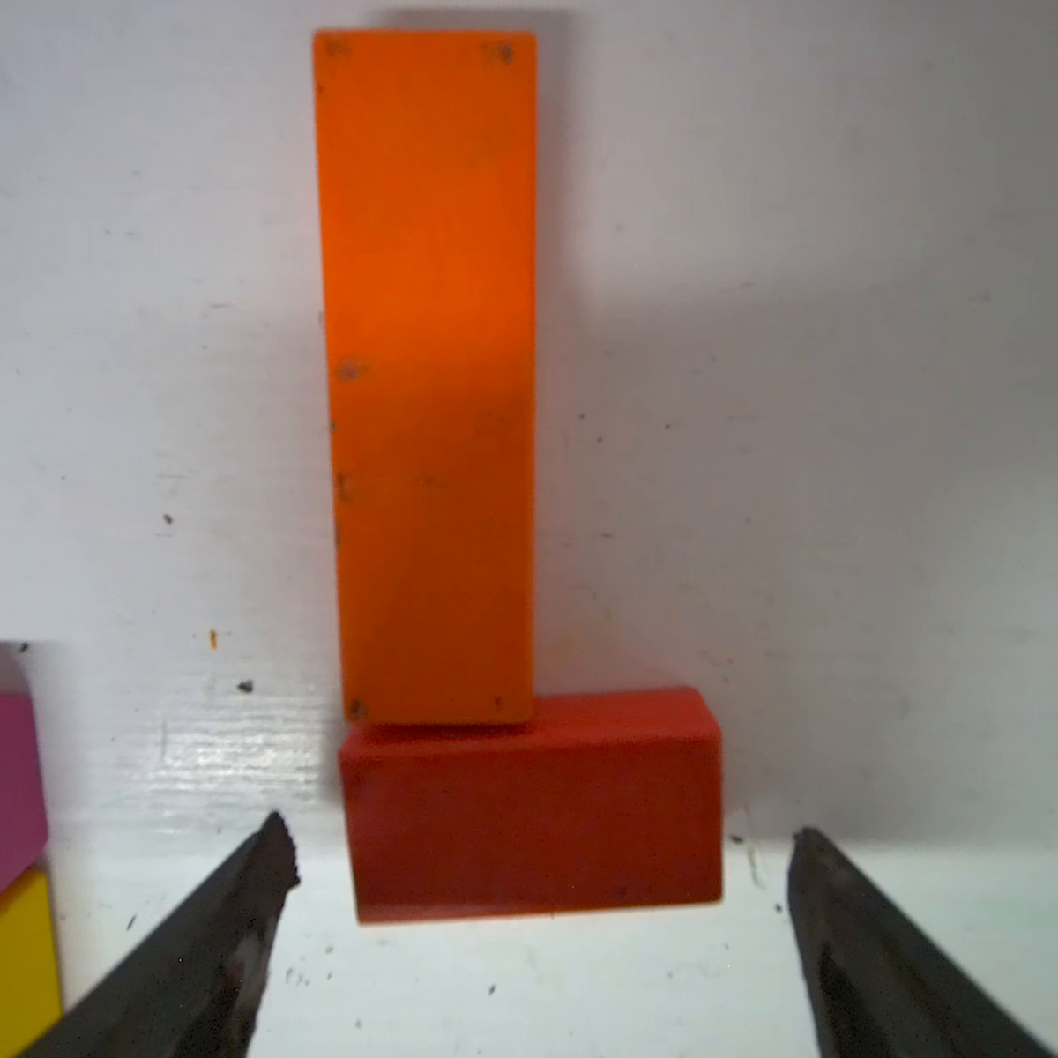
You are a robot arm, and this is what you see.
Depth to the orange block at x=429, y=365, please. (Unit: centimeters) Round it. Roughly 8 centimeters
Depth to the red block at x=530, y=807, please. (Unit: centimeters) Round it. Roughly 9 centimeters
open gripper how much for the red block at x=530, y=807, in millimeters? Roughly 29 millimeters
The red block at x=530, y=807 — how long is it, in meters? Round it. Roughly 0.06 meters
